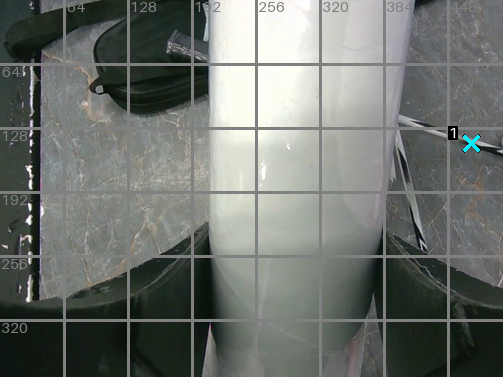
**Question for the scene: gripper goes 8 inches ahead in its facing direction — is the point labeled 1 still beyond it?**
nope

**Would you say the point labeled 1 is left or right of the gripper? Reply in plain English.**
I'm going with right.

